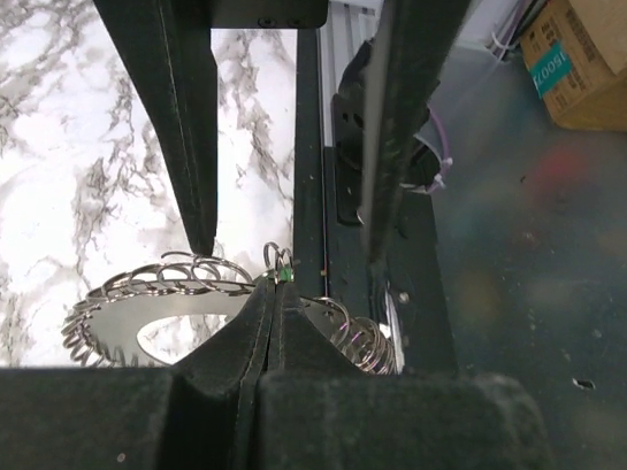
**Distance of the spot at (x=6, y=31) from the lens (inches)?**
Looks like 20.7 inches.

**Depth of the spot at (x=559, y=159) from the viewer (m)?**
Maybe 0.627 meters.

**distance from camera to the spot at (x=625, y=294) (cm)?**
Approximately 52.9 centimeters.

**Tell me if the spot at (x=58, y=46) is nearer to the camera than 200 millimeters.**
no

